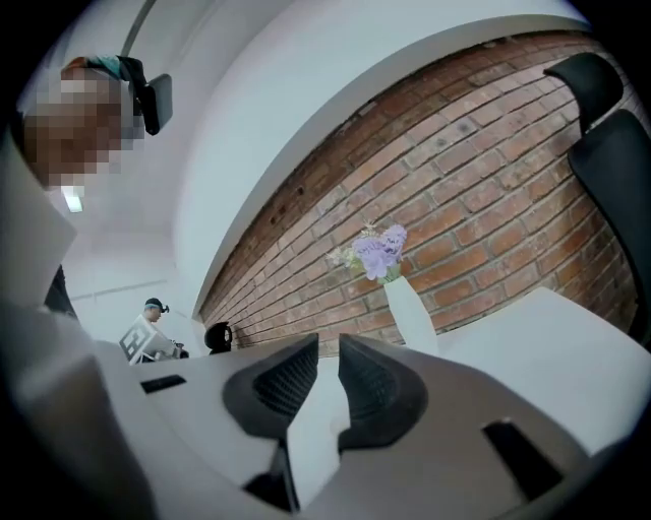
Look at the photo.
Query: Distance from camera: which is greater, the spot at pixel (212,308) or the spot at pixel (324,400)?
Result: That's the spot at pixel (212,308).
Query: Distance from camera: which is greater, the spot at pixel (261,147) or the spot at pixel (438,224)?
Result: That's the spot at pixel (261,147).
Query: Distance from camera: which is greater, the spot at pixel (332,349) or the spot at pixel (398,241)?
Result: That's the spot at pixel (332,349).
